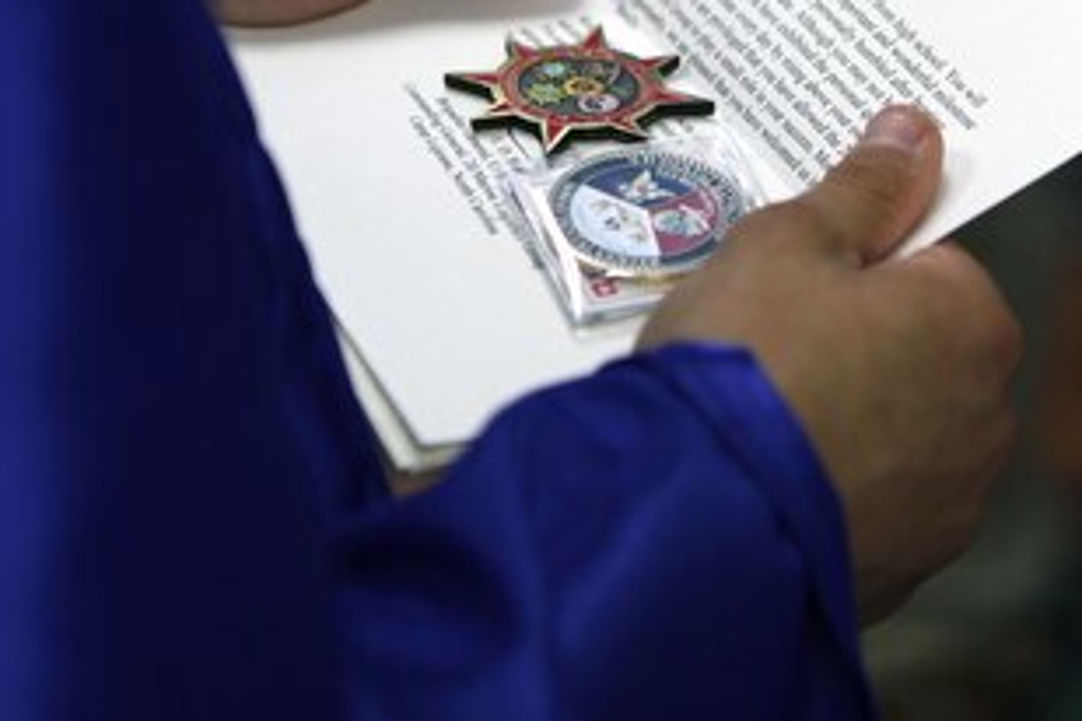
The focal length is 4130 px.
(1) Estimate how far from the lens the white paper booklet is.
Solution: 0.922 m
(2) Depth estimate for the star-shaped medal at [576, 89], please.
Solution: 0.924 m
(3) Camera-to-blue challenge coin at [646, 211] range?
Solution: 0.887 m
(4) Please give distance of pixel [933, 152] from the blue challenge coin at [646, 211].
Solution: 0.065 m
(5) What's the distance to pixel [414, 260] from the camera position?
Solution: 0.889 m
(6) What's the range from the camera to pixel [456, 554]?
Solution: 0.772 m
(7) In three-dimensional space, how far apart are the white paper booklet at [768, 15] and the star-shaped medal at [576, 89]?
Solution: 0.046 m
